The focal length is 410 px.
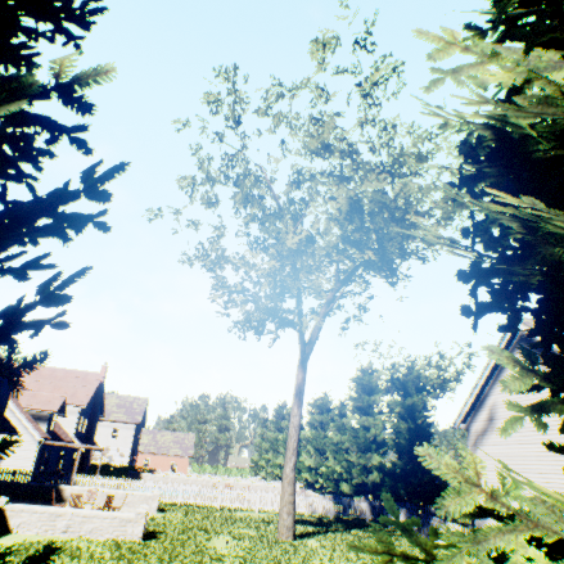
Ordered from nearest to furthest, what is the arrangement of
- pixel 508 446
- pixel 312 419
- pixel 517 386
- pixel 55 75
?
1. pixel 55 75
2. pixel 517 386
3. pixel 508 446
4. pixel 312 419

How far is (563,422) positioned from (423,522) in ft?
81.4

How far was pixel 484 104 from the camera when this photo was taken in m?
2.56

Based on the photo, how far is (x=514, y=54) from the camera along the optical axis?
3.44m

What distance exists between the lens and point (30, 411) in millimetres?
32230

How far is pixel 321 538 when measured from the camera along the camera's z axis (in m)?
19.3

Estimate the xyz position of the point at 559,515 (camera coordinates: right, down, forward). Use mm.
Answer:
(1381, 1174, 2108)

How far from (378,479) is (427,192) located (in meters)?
27.5

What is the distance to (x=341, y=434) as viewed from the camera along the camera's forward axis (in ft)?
147

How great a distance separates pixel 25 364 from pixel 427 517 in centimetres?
2592

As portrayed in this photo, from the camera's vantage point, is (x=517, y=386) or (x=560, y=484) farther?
(x=560, y=484)

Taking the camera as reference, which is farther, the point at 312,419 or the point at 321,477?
the point at 312,419

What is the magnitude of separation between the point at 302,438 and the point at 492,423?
36.7m

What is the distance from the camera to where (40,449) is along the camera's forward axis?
101ft

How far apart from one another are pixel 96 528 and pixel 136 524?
4.62 ft

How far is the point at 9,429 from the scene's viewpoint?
22.2 meters

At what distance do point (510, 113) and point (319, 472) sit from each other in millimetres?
51050

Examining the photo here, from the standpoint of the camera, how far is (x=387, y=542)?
2.52 meters

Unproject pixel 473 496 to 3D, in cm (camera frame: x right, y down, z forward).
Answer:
(98, 111, 214)

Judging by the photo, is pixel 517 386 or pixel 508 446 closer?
pixel 517 386

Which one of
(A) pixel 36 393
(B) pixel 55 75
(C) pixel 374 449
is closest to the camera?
(B) pixel 55 75

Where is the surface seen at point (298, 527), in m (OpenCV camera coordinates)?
(0.87, 13.62, 22.44)

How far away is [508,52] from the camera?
3464 mm
